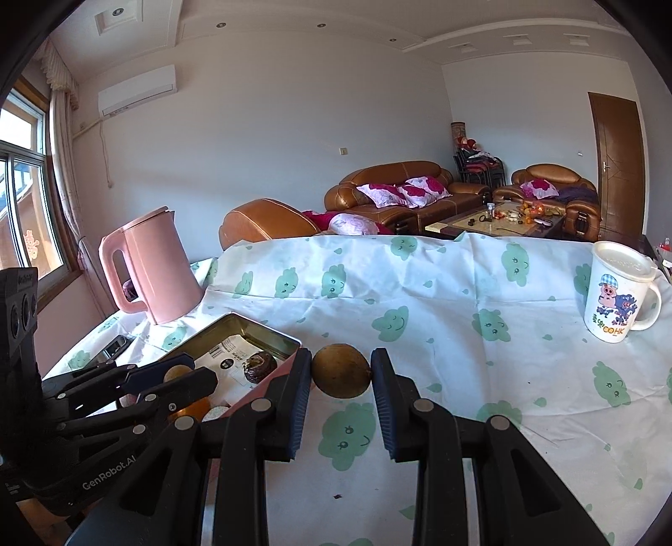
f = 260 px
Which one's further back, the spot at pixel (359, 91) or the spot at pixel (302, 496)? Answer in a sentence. From the camera's viewpoint, the farther of the spot at pixel (359, 91) and the spot at pixel (302, 496) is the spot at pixel (359, 91).
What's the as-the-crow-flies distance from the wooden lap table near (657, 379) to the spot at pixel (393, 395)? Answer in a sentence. I can't answer that: there isn't a wooden lap table in the photo.
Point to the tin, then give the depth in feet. (269, 332), 0.9 feet
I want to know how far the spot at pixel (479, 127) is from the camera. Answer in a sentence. The depth of the spot at pixel (479, 127) is 10.7 feet.
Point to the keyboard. I can't answer that: there isn't a keyboard in the photo.
